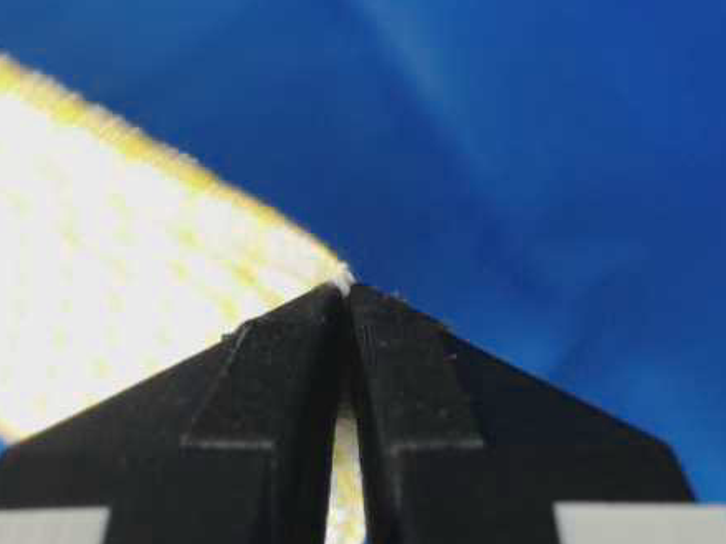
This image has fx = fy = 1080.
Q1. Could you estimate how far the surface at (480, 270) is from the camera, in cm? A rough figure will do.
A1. 30 cm

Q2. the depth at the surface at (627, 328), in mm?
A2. 289 mm

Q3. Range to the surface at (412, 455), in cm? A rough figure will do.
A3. 9 cm

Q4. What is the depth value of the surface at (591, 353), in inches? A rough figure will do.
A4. 11 in

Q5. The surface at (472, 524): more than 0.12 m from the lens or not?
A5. no

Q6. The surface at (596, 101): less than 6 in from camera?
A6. no

